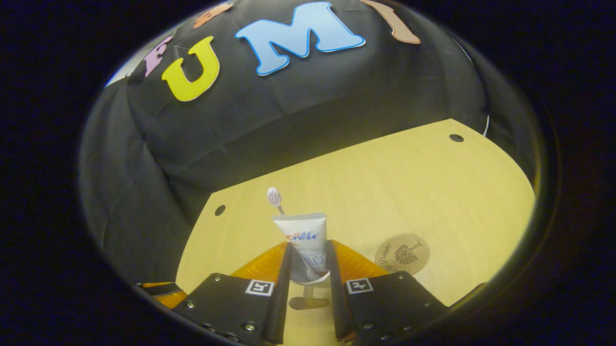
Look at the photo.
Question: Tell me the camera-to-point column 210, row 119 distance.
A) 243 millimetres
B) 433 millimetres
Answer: B

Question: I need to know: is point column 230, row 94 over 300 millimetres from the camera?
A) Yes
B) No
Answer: A

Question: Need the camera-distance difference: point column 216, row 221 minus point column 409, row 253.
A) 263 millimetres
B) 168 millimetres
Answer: A

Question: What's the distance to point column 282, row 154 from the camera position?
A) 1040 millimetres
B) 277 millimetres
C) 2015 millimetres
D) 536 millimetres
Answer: D

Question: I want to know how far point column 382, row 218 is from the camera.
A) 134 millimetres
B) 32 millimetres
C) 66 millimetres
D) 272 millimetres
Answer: D

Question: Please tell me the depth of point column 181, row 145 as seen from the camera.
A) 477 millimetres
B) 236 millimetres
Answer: A

